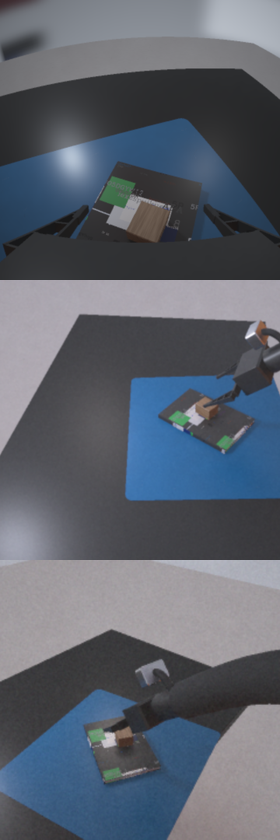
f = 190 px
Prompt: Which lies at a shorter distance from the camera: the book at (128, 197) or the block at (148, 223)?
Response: the block

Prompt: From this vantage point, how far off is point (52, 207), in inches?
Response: 9.3 in

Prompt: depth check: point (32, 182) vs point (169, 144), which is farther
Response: point (169, 144)

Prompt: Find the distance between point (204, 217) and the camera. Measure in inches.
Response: 8.8 in

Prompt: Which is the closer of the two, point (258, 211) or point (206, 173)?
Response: point (258, 211)

